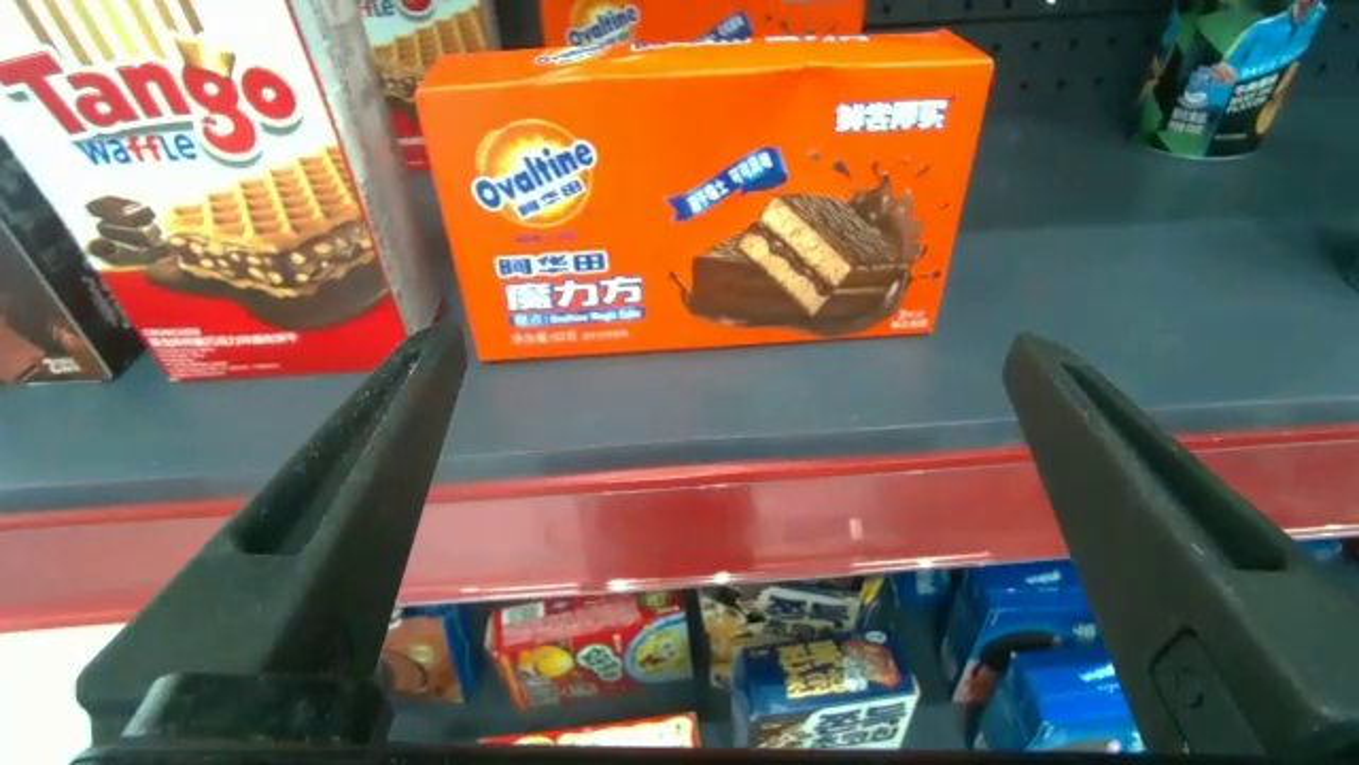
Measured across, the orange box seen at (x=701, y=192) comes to 0.094 metres.
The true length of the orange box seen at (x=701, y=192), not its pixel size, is 0.159 metres.
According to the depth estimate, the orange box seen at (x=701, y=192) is 0.212 metres from the camera.
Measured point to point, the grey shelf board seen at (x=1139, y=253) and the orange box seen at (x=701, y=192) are 0.221 metres apart.
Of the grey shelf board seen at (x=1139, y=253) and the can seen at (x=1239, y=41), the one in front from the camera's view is the grey shelf board.
